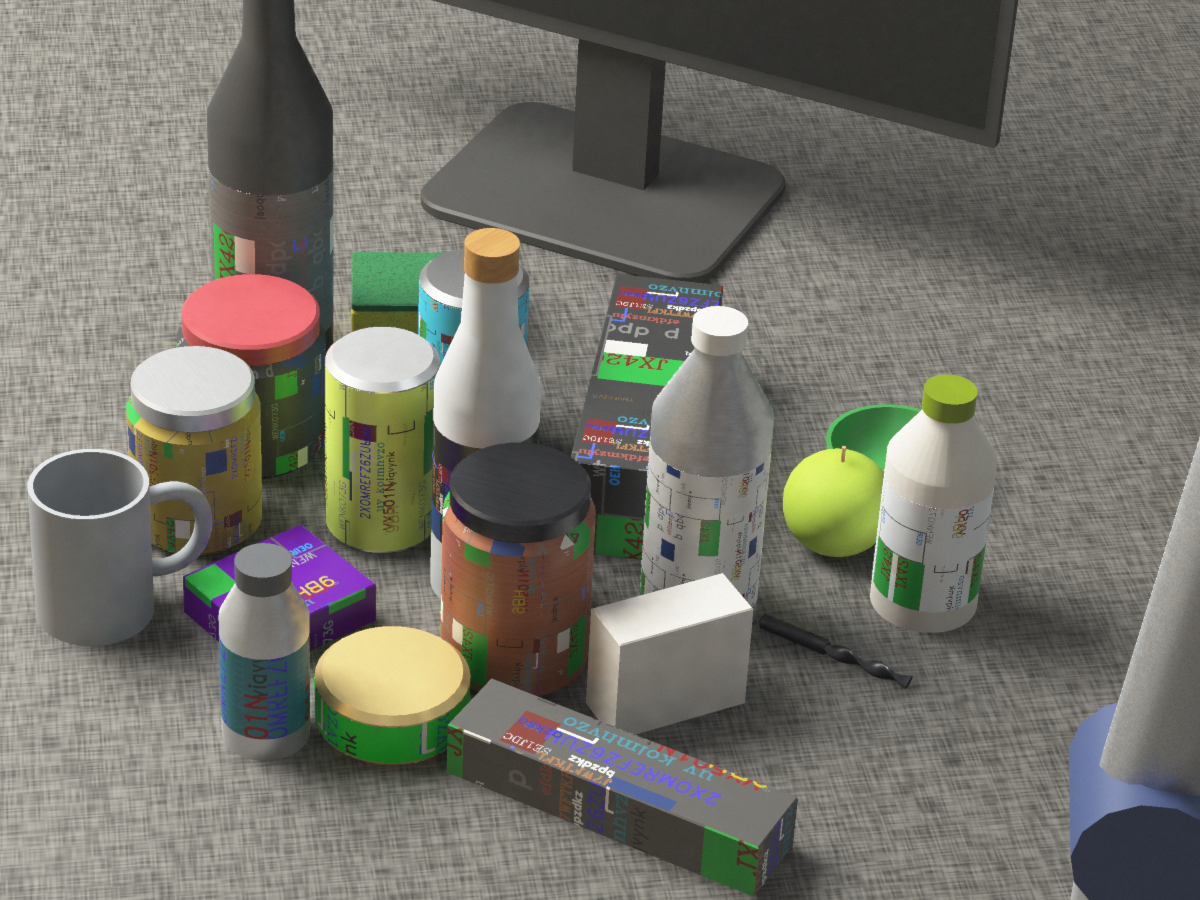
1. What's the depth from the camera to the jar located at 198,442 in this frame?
1.85 meters
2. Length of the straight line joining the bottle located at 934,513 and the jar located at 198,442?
0.42 meters
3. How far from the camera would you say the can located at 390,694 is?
1.75 meters
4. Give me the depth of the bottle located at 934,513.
1.82 meters
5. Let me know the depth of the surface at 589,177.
2.26 meters
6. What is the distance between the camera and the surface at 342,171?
2.27 meters
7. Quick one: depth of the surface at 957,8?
2.06 meters
